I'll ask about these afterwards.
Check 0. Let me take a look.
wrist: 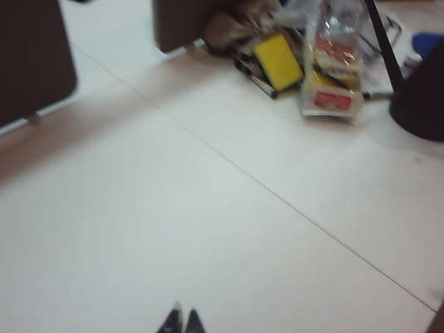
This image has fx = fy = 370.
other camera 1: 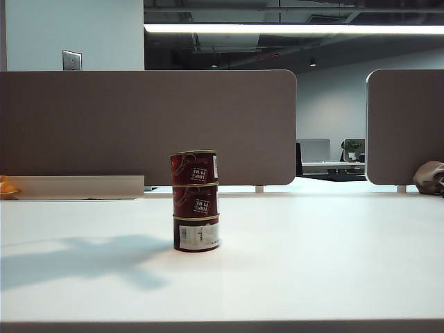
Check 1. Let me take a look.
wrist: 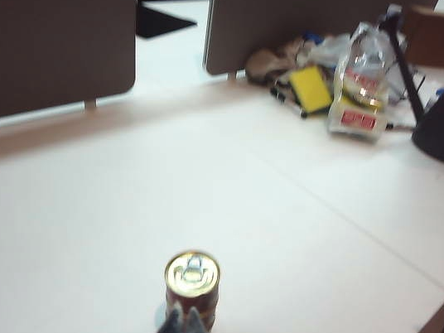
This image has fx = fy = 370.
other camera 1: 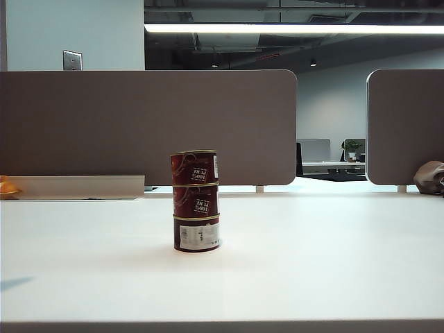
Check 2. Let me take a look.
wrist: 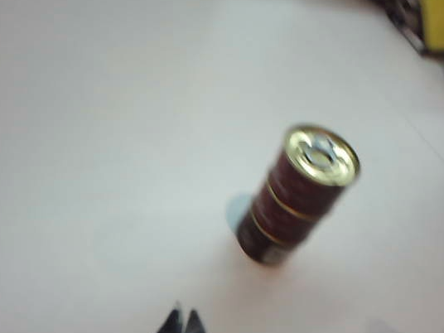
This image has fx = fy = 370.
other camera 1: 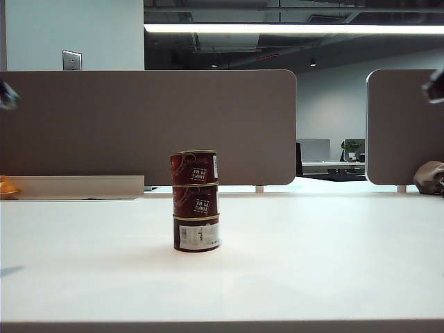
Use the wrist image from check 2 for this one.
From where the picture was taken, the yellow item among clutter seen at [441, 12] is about 73.3 centimeters away.
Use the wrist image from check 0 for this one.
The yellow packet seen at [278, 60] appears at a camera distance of 80.9 centimeters.
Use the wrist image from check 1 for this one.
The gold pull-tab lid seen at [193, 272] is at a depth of 36.3 centimeters.
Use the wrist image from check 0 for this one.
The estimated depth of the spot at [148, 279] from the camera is 51.3 centimeters.
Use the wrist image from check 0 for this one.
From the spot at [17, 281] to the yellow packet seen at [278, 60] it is 62.8 centimeters.
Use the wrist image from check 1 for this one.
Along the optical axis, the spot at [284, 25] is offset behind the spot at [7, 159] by 37.7 centimeters.
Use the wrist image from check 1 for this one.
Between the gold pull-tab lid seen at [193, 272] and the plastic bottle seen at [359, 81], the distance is 67.3 centimeters.
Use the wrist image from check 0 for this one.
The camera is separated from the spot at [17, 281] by 49.4 centimeters.
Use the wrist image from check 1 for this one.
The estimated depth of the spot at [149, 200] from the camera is 59.1 centimeters.
